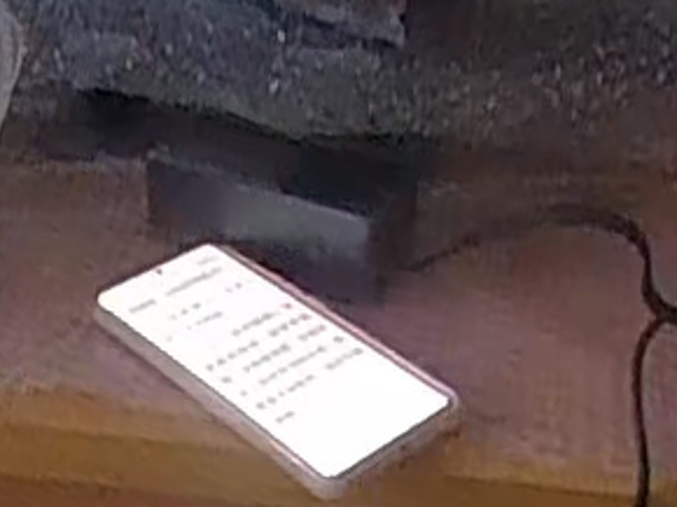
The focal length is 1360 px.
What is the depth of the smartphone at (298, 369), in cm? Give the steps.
Edge pixels: (158, 263), (405, 455)
True size across the view ≈ 14.3 cm
Size in pixels = √((405 - 158)² + (455 - 263)²) = 313 px
Distance from the camera = focal length · true size / size in pixels = 1360 · 14.3 / 313 = 62.1 cm
